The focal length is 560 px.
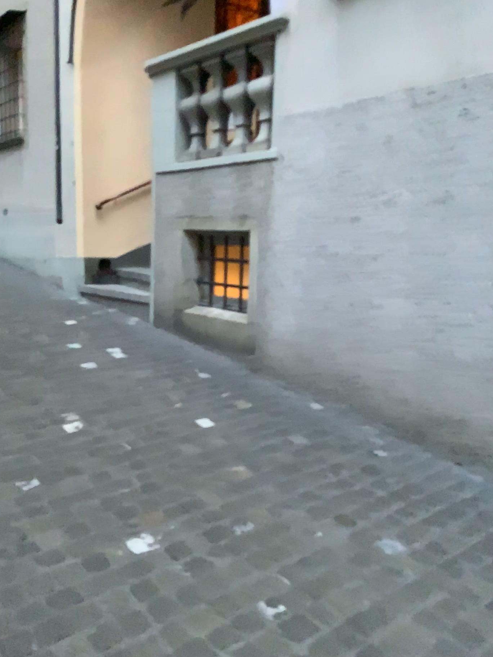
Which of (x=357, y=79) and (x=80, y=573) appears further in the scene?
(x=357, y=79)

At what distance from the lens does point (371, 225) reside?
3404 millimetres

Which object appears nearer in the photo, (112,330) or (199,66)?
(199,66)

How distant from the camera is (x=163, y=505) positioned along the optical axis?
244cm

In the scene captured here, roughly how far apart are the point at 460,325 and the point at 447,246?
430 millimetres

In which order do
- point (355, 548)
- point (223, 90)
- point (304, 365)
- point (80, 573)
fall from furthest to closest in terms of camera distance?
point (223, 90), point (304, 365), point (355, 548), point (80, 573)

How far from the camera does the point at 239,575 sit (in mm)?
2039

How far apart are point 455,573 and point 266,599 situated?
30.5 inches

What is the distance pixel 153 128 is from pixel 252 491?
3.54 m

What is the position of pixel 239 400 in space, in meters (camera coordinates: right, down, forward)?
(-0.05, 0.47, 3.68)

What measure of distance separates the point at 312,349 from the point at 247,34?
232cm

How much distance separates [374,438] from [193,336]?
197 centimetres

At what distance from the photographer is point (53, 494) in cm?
242

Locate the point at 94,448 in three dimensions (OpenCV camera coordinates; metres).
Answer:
(-0.78, 0.61, 2.86)

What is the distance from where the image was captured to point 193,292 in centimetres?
491

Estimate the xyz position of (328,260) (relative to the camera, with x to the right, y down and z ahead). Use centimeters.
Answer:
(53, -44, 366)

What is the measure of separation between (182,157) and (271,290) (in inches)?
60.6

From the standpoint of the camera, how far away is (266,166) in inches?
158

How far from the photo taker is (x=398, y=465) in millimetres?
3020

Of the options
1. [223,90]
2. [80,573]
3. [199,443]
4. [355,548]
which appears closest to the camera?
[80,573]

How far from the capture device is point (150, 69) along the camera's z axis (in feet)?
15.8

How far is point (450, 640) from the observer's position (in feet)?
6.04
